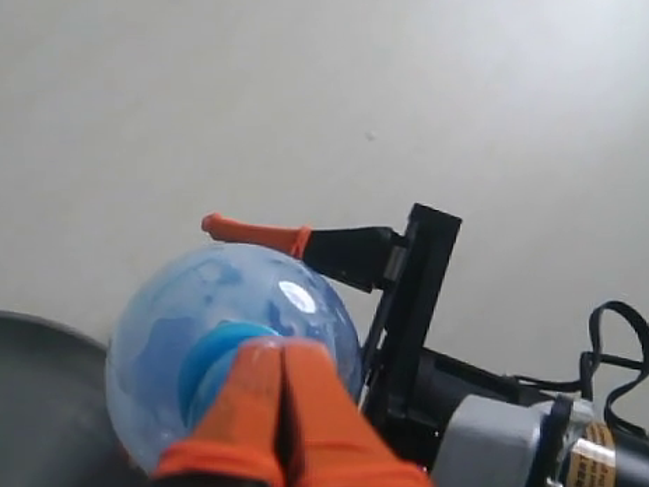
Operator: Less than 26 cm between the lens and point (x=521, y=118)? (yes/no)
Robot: no
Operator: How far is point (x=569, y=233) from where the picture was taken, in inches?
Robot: 19.3 in
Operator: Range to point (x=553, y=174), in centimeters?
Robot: 50.1 cm
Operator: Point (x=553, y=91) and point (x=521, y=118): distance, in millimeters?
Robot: 39 mm
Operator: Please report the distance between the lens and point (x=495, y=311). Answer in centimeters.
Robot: 45.6 cm
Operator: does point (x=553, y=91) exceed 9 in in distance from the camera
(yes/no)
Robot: yes
